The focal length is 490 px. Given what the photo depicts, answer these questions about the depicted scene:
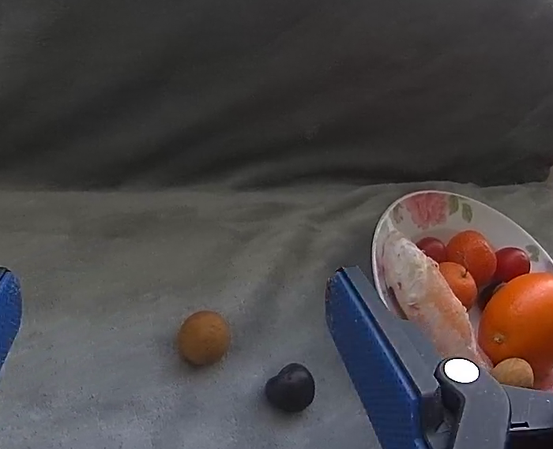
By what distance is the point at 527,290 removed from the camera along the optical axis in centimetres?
26.4

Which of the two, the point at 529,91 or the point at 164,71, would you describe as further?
the point at 529,91

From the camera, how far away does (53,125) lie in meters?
0.277

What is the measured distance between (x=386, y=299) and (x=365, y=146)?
154 millimetres

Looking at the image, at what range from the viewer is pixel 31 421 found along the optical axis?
182 millimetres

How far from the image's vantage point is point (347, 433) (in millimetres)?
233

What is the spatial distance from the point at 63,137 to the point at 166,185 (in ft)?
0.264

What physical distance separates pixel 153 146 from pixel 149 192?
35 millimetres

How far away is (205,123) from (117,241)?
0.103 m

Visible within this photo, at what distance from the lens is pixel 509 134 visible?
445 mm

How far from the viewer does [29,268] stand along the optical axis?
230mm

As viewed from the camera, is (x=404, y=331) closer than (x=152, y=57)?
Yes

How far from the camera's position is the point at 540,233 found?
421mm

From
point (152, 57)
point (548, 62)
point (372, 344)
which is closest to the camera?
point (372, 344)

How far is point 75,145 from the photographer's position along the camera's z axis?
0.960 feet

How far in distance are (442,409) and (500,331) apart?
0.209 metres

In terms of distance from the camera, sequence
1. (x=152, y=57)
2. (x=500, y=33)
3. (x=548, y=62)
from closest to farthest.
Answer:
1. (x=152, y=57)
2. (x=500, y=33)
3. (x=548, y=62)

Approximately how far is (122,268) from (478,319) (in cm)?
23.0

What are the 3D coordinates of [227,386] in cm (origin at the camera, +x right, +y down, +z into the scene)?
(-2.1, 8.0, 23.1)

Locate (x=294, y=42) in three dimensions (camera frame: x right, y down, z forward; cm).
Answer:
(1.4, -11.5, 29.4)

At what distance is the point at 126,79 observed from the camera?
272 mm

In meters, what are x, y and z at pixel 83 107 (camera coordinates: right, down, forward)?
(-0.118, -0.071, 0.276)

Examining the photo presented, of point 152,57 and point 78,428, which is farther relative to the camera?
point 152,57
